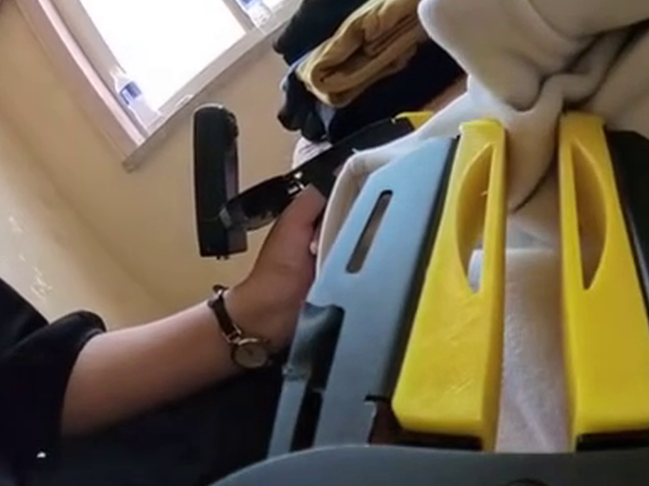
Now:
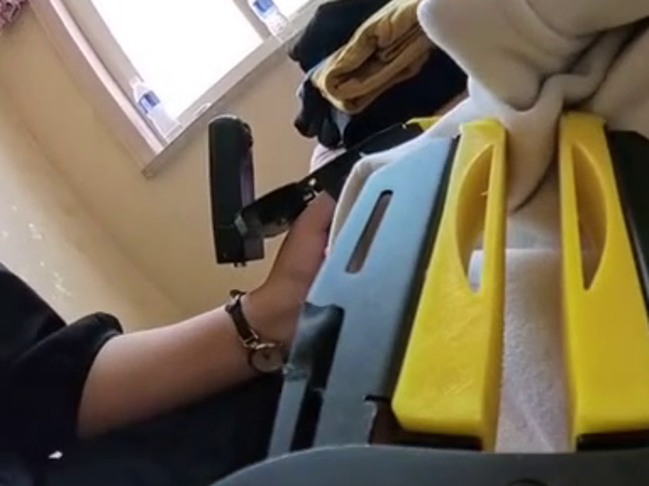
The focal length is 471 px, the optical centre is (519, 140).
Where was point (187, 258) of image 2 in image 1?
[168, 251]
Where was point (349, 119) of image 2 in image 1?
[335, 113]
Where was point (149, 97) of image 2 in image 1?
[130, 87]
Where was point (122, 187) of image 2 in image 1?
[102, 179]
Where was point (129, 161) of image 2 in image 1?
[109, 153]
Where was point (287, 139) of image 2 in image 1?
[270, 132]
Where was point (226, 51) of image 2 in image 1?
[208, 42]
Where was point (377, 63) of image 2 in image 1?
[363, 57]
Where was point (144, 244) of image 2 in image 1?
[125, 237]
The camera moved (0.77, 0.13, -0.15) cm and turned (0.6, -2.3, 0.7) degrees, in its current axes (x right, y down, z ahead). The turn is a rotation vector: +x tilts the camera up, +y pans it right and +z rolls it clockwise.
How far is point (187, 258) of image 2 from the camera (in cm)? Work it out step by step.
Match in image 1: (168, 251)
Lens distortion: too large to triangulate
Depth ≈ 156.0 cm
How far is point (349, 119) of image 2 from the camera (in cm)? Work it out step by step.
Match in image 1: (335, 113)
Lens distortion: too large to triangulate
Depth ≈ 73.8 cm
